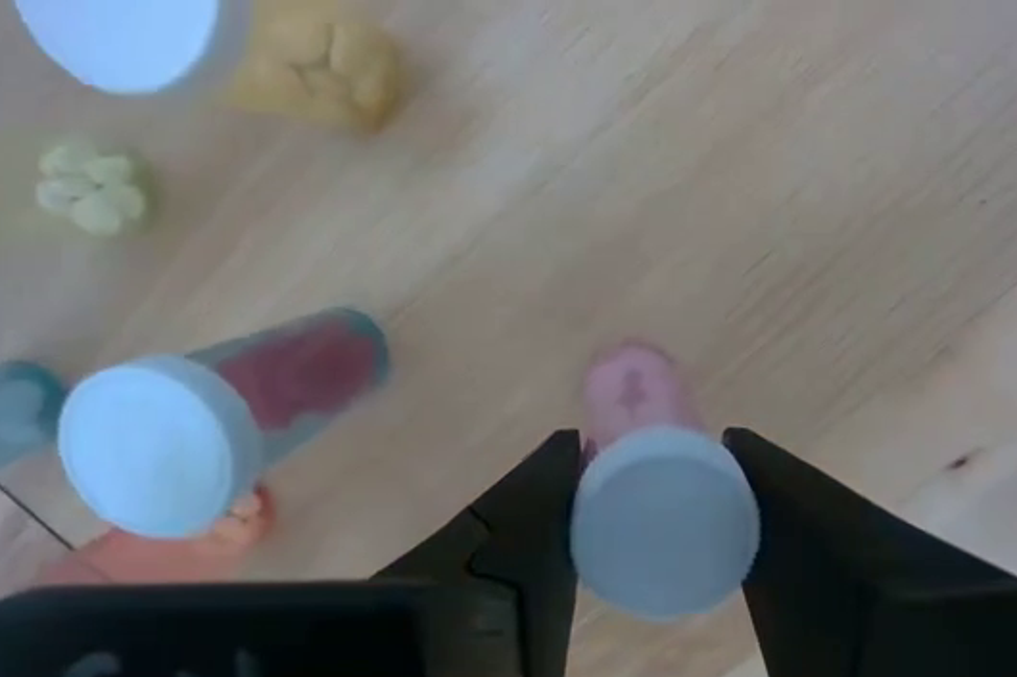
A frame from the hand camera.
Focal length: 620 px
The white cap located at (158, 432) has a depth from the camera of 9 centimetres.
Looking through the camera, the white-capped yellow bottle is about 11 centimetres away.
